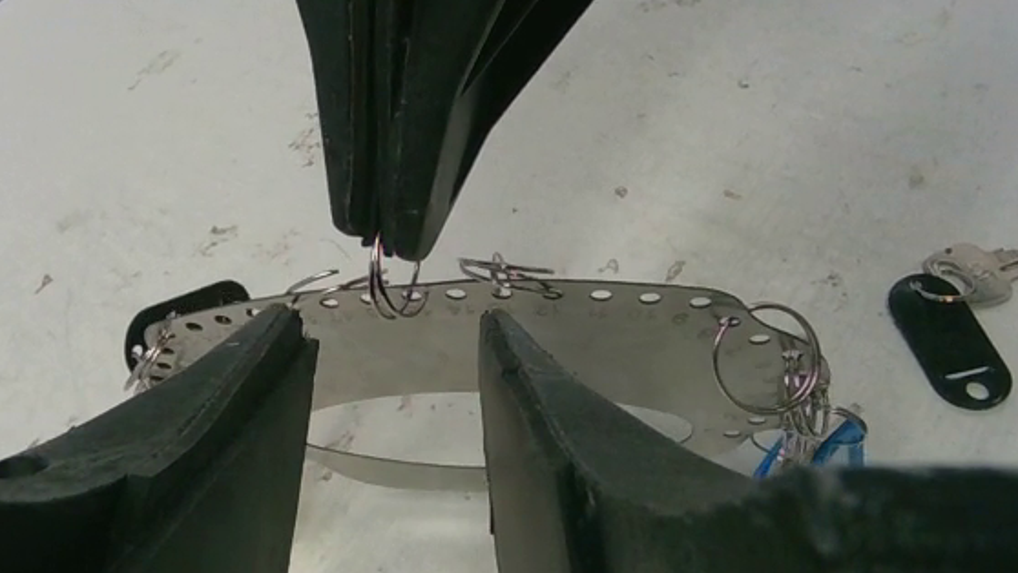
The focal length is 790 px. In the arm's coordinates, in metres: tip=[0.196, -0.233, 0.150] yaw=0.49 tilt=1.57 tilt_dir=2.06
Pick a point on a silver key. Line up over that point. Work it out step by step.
Silver key: pixel (980, 269)
Where the gripper would land: (513, 553)
Offset right in the image ≈ 0.168 m
Offset up in the image ≈ 0.078 m
Image right, in the arm's axes = (cos(yaw), sin(yaw)) = (cos(0.49), sin(0.49)) = (0.882, 0.471)
Image up, in the arm's axes = (-sin(yaw), cos(yaw)) = (-0.471, 0.882)
Move = offset right * image right + offset up * image up = 0.168 * (0.882, 0.471) + 0.078 * (-0.471, 0.882) = (0.111, 0.148) m
Target = tip + move = (0.196, -0.233) + (0.111, 0.148) = (0.307, -0.085) m
Distance to move = sqrt(0.111^2 + 0.148^2) = 0.185 m
Lined up before the move (within 0.02 m)? 0.185 >= 0.02, so no
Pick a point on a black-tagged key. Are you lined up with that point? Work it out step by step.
Black-tagged key: pixel (958, 358)
Where the gripper would land: (513, 553)
Offset right in the image ≈ 0.148 m
Offset up in the image ≈ 0.047 m
Image right, in the arm's axes = (cos(yaw), sin(yaw)) = (cos(0.49), sin(0.49)) = (0.882, 0.471)
Image up, in the arm's axes = (-sin(yaw), cos(yaw)) = (-0.471, 0.882)
Move = offset right * image right + offset up * image up = 0.148 * (0.882, 0.471) + 0.047 * (-0.471, 0.882) = (0.108, 0.111) m
Target = tip + move = (0.196, -0.233) + (0.108, 0.111) = (0.304, -0.122) m
Distance to move = sqrt(0.108^2 + 0.111^2) = 0.155 m
Lined up (within 0.02 m)? 0.155 >= 0.02, so no
